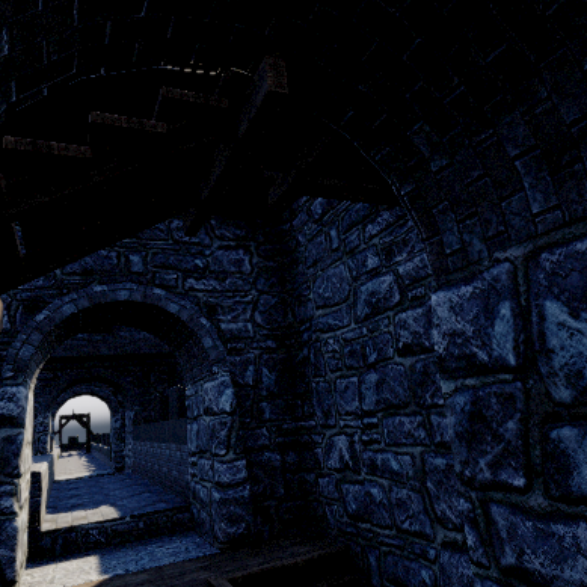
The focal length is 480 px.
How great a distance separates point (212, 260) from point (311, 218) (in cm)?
204

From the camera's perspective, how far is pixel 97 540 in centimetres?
896

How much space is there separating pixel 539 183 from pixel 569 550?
185cm

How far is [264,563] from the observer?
22.5 ft

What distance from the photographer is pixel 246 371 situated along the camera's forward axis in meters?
8.79

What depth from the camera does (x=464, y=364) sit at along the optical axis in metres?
3.00

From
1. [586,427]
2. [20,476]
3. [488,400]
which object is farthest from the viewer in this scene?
[20,476]

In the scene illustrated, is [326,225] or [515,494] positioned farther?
[326,225]

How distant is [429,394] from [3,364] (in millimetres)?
6106

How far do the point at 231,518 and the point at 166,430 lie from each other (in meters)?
4.99

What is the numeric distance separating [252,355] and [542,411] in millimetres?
6758

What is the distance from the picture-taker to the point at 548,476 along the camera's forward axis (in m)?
2.45

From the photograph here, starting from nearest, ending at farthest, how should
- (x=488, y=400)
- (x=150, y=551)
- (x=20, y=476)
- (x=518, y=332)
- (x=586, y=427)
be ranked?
(x=586, y=427) → (x=518, y=332) → (x=488, y=400) → (x=20, y=476) → (x=150, y=551)

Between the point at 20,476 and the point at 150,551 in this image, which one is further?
the point at 150,551

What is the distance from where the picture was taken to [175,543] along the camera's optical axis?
8.66 m

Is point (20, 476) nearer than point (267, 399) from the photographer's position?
Yes

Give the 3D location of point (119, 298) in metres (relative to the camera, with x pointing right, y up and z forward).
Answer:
(-2.87, -0.07, 8.13)

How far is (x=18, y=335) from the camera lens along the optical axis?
7421 mm

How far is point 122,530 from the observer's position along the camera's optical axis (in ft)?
30.0

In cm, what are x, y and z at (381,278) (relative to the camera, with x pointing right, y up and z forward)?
(122, 22, 662)

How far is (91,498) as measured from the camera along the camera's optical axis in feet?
40.6

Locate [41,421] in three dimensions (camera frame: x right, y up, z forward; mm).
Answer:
(-8908, -4530, 17516)

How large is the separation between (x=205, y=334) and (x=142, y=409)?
1204cm
